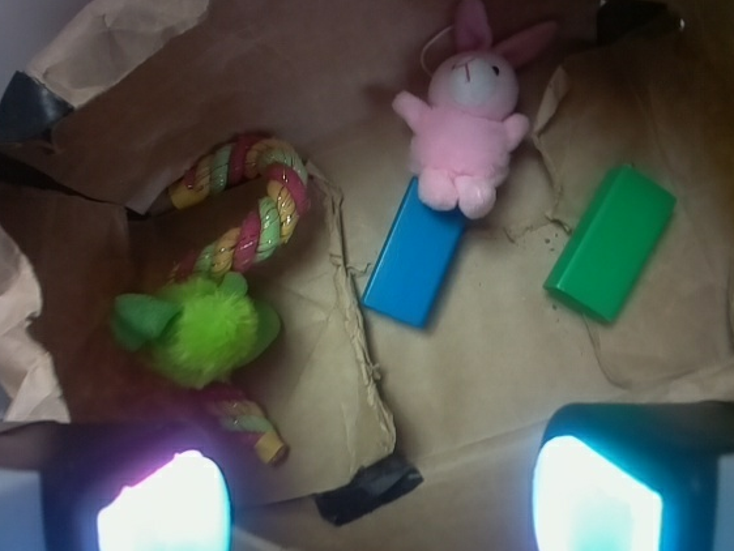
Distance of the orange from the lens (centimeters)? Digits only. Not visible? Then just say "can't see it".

can't see it

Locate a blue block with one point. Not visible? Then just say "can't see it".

(415, 253)

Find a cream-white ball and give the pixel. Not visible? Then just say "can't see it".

can't see it

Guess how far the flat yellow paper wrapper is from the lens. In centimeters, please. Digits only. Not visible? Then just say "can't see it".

can't see it

